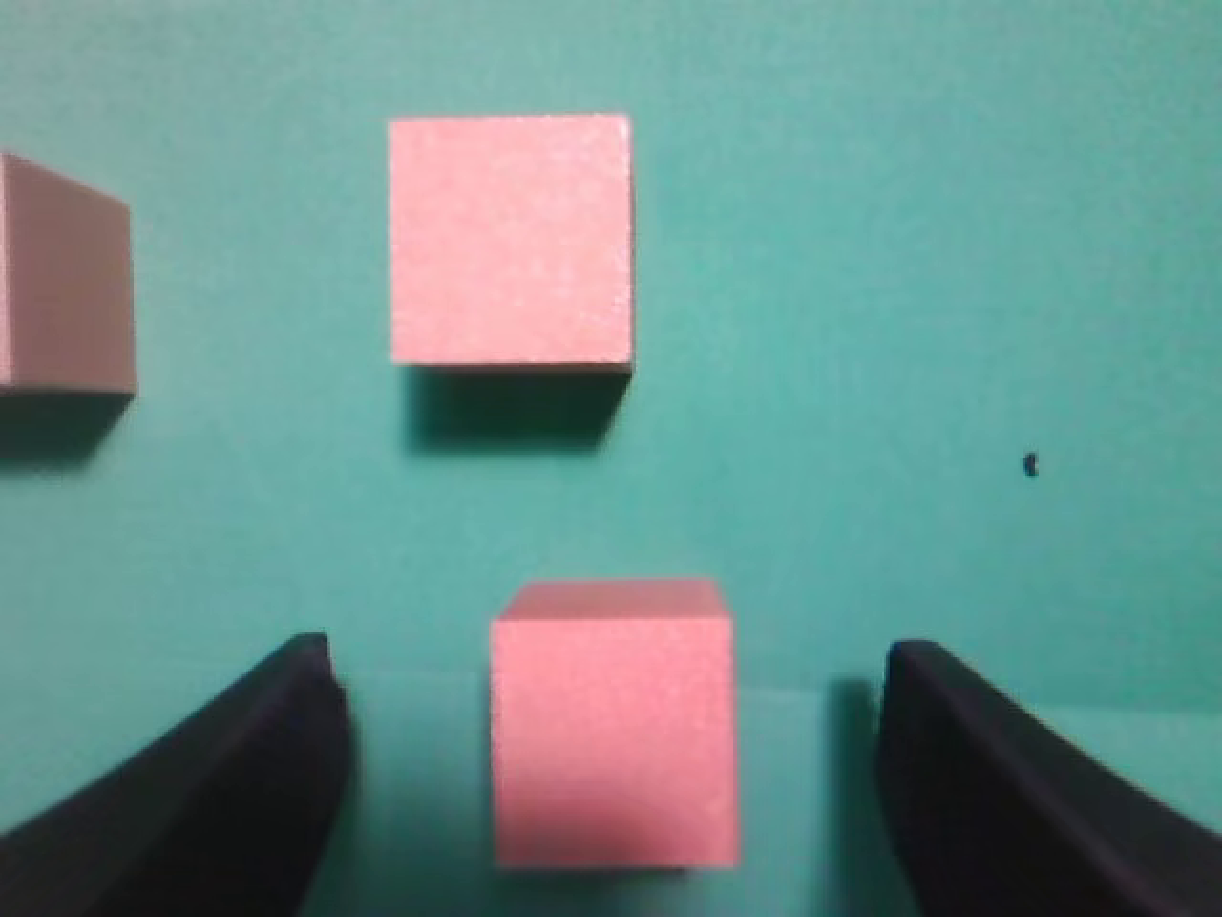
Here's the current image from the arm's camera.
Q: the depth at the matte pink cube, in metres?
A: 0.116 m
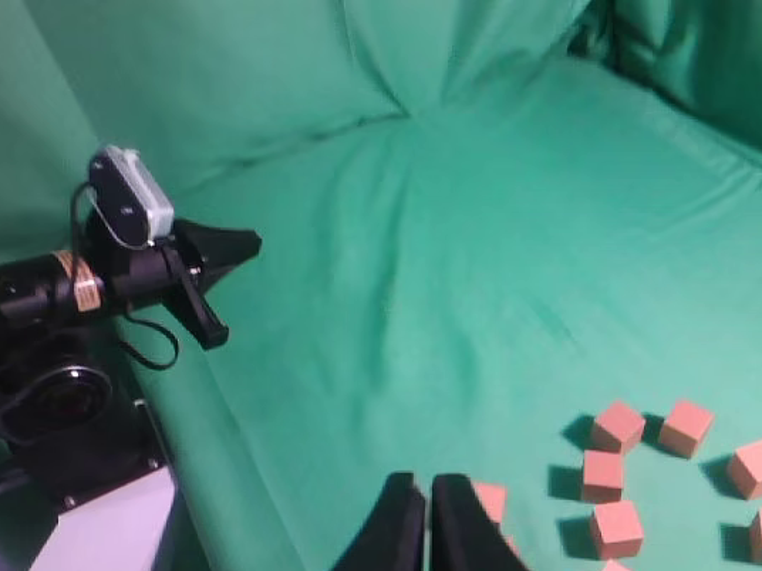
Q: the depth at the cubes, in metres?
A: 0.505 m
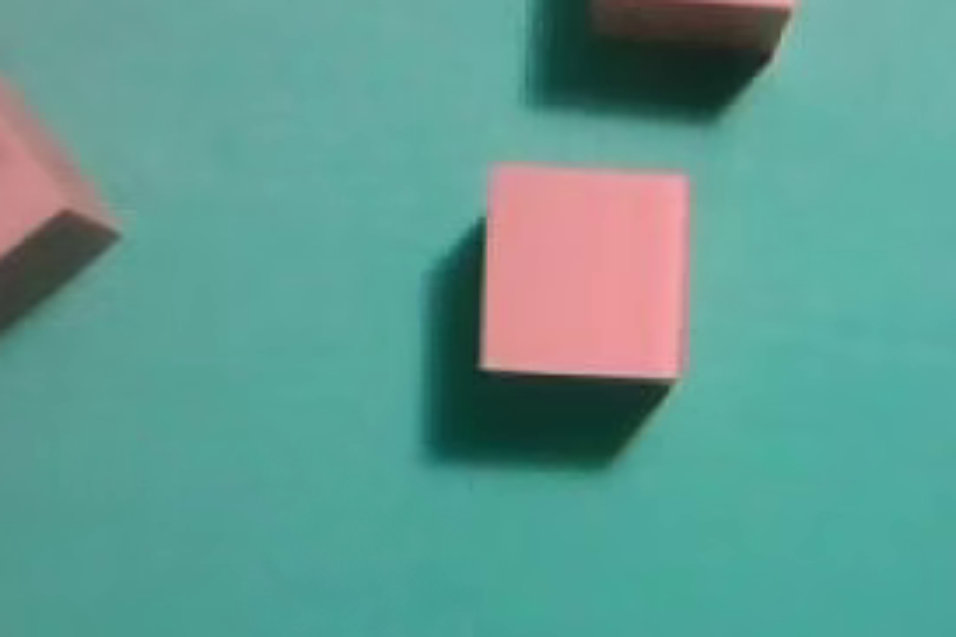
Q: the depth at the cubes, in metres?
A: 0.252 m
